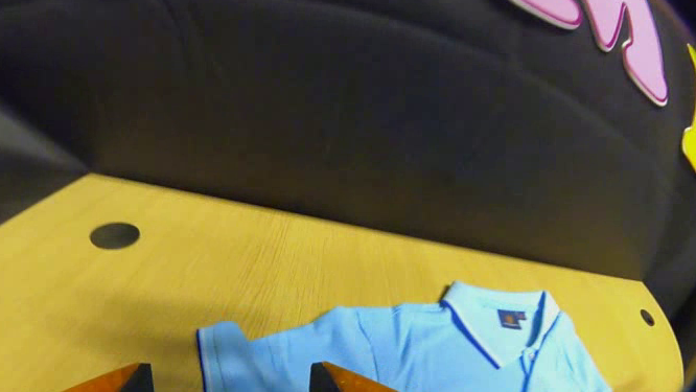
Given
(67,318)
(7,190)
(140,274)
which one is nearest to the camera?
(67,318)

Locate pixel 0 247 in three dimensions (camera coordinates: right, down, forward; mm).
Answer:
(-317, 50, 186)

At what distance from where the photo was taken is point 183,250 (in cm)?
28.3

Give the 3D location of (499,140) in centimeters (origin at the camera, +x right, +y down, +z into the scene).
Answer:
(15.9, -6.4, 31.8)

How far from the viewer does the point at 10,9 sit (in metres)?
0.17

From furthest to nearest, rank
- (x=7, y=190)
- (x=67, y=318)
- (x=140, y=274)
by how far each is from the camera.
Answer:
(x=7, y=190)
(x=140, y=274)
(x=67, y=318)

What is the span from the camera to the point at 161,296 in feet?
0.74

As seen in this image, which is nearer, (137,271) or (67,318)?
(67,318)

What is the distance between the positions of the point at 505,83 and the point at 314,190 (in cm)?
24.2

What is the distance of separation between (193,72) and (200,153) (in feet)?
0.34

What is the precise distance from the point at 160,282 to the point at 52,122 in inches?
10.98

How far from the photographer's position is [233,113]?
30.5 centimetres

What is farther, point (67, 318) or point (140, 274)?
point (140, 274)

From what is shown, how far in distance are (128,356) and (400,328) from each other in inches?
8.52

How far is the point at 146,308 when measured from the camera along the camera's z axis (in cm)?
20.8

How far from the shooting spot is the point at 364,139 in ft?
1.07

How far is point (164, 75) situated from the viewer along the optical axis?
273mm

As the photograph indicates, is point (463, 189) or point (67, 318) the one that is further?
point (463, 189)

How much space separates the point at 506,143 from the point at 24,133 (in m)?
0.56

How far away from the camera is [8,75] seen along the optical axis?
0.22m

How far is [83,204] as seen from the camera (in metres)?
0.29

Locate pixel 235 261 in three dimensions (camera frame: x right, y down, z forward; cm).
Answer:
(-10.1, 6.9, 29.3)

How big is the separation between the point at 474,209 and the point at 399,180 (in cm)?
10.1
